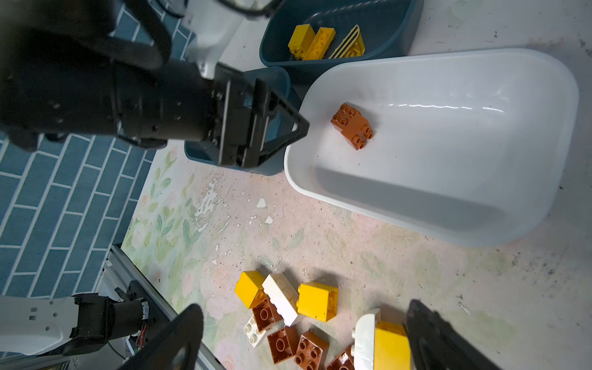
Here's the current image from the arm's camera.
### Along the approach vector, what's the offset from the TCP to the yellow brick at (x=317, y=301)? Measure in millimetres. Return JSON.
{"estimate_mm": 104}

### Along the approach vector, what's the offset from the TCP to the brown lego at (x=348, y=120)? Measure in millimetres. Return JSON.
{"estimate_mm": 236}

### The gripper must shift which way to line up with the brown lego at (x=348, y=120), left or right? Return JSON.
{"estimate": "right"}

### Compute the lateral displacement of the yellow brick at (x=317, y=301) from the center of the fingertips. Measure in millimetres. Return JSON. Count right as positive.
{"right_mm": 22}

